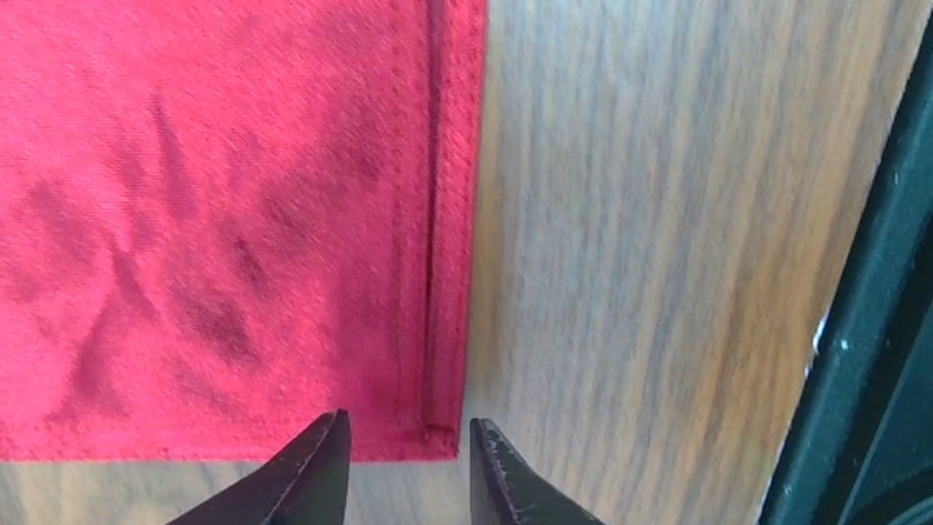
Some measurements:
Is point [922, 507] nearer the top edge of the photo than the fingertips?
no
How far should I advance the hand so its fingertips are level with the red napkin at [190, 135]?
0.037m
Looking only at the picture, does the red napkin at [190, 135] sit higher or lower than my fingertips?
higher
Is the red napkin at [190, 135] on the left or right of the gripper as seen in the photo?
left
